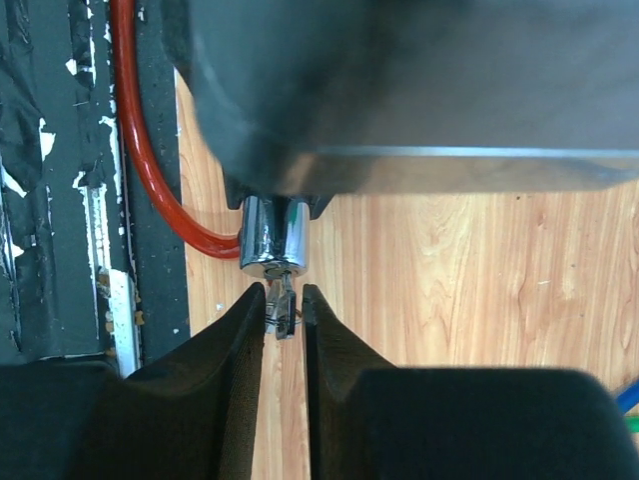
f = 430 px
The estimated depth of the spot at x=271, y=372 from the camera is 29.2 cm.
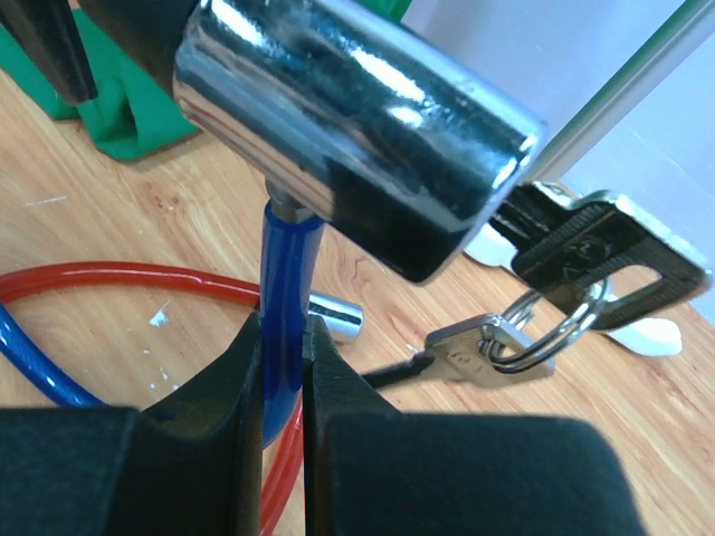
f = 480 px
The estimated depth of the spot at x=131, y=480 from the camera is 3.9 cm.
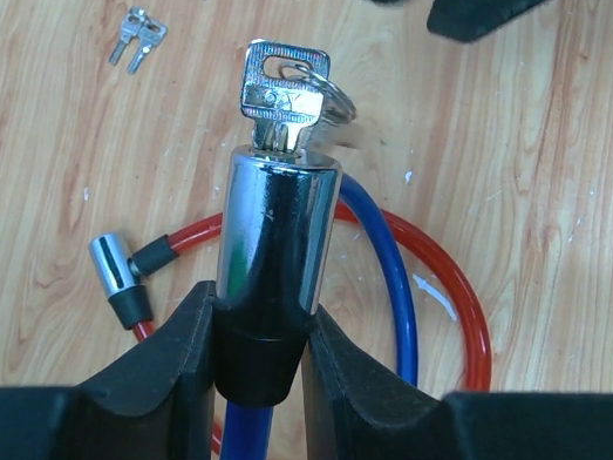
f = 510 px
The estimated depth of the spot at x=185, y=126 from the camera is 33.8 cm.
